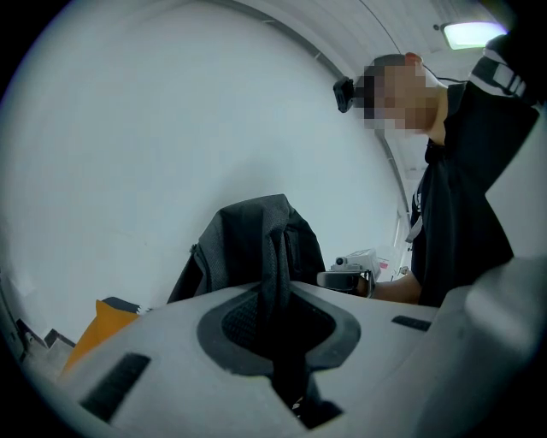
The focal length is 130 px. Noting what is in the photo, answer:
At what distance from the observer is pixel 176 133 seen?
1.162ft

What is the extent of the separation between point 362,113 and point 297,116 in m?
1.150

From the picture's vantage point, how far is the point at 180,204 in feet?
1.281

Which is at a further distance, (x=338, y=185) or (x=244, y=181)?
(x=338, y=185)

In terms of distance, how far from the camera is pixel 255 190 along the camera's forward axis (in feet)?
1.743

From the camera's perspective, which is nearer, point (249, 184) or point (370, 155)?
point (249, 184)

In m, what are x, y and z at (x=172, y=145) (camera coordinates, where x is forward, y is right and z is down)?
(0.353, -0.360, -0.258)

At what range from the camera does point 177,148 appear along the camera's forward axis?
36.5 centimetres

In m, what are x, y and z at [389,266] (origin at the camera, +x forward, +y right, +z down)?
(1.003, 1.167, 0.486)

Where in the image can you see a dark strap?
(275, 275)

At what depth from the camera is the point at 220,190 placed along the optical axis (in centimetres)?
46.0

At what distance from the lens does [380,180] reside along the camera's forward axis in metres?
1.286

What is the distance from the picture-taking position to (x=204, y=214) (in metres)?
0.436

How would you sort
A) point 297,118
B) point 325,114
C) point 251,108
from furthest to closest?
point 325,114
point 297,118
point 251,108

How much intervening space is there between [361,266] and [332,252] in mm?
650

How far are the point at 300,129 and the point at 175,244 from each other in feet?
2.629

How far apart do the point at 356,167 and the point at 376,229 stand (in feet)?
2.696

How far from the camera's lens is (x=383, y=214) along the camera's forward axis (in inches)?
54.95
